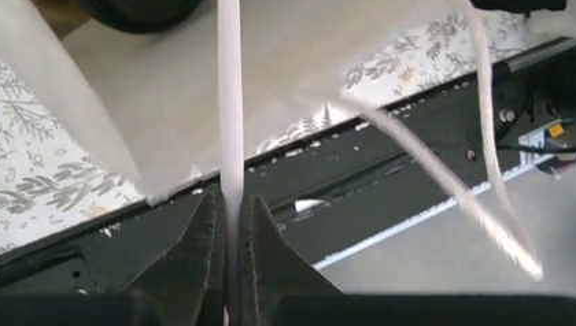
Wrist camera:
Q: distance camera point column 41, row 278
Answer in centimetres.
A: 45.3 centimetres.
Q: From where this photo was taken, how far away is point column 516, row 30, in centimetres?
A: 59.3 centimetres.
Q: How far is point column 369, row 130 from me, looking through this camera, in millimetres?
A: 553 millimetres.
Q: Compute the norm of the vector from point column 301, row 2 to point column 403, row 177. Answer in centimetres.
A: 35.3 centimetres.
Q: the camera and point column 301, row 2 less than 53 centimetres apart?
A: Yes.
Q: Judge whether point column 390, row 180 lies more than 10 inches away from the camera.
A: Yes.
